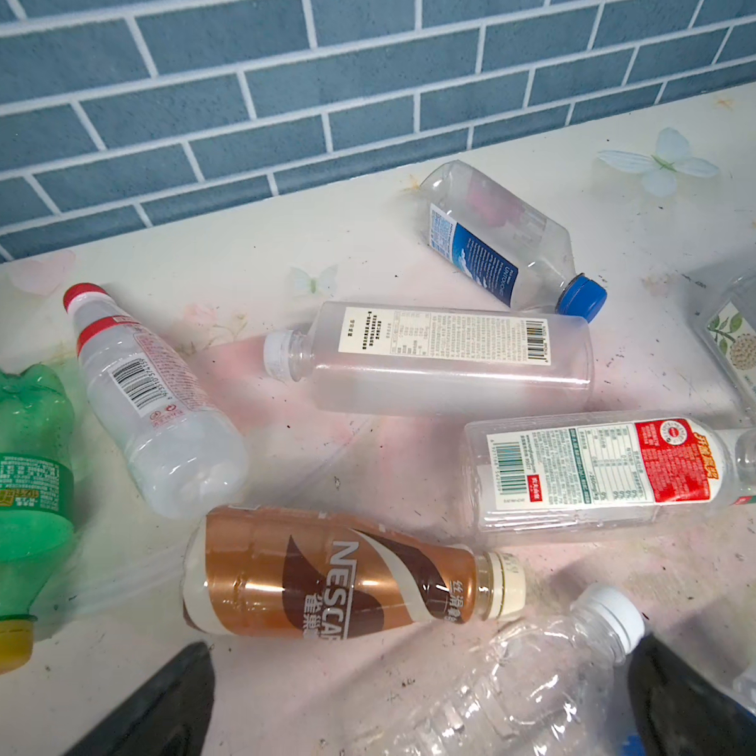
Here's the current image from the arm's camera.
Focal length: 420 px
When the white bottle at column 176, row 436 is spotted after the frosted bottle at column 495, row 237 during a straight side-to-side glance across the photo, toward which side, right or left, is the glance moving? left
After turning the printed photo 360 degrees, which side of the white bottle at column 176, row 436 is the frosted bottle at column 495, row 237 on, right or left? right
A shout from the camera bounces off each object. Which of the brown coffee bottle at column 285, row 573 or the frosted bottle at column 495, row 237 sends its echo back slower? the frosted bottle
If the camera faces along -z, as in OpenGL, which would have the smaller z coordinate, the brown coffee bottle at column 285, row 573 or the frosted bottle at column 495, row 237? the frosted bottle
